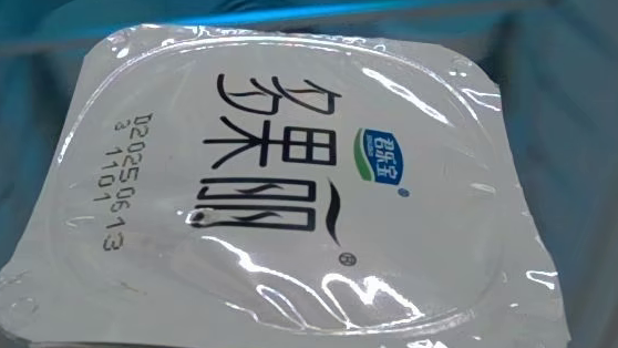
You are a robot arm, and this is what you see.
Operator: How far away from the viewer does the spot at 584,313 sit?
Robot: 34.2 cm
Operator: Estimate the distance from the camera to the spot at 431,2.
Robot: 42.6 cm
Operator: Give the 3D distance separating the spot at 431,2 and the spot at 23,55.
Robot: 24.2 cm
Operator: camera to the spot at 514,45 distance pls
Robot: 41.0 cm
Operator: What's the z-distance of the spot at 519,62 from the camera?
Robot: 40.5 cm
Operator: Tell me the distance between the camera and the spot at 40,131.
Robot: 44.8 cm
Operator: Work out how far the spot at 23,55 is from the camera's viewpoint.
Robot: 42.5 cm
